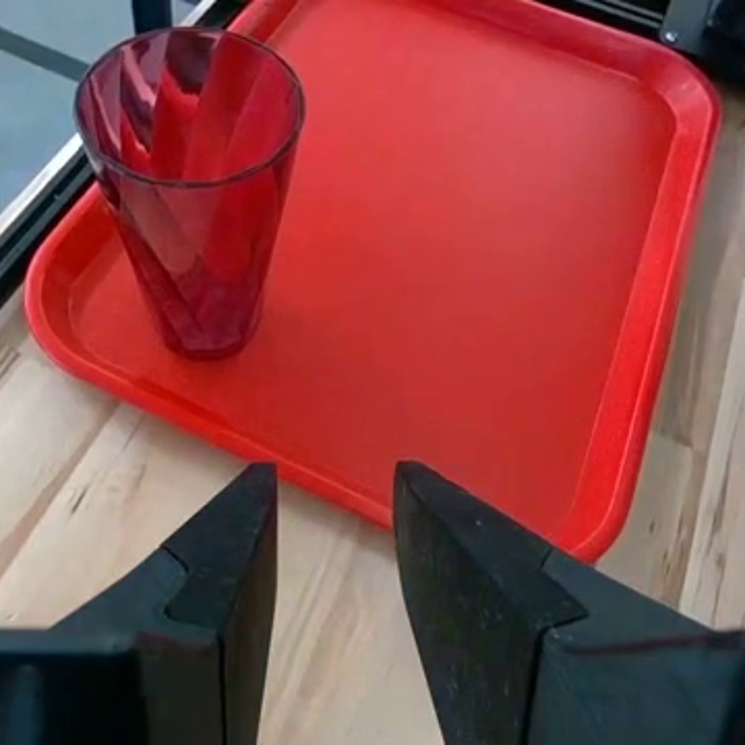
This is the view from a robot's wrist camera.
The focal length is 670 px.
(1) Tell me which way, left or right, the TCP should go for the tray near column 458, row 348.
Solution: Right.
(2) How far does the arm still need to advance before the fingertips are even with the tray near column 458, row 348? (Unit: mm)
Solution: 290 mm.
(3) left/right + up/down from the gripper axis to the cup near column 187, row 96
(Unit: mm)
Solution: 54 mm left; 72 mm up.
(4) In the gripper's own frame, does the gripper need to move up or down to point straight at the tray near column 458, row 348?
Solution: Down.
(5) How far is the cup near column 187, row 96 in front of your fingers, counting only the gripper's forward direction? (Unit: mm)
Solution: 229 mm.
